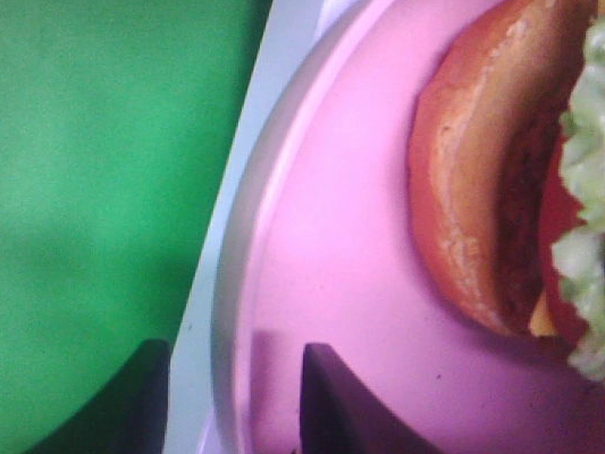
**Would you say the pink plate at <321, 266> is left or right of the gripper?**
Right.

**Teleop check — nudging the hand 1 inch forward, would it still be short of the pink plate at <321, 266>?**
Yep.

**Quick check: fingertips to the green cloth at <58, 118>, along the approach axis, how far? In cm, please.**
6.9 centimetres.

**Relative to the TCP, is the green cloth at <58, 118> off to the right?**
Nope.

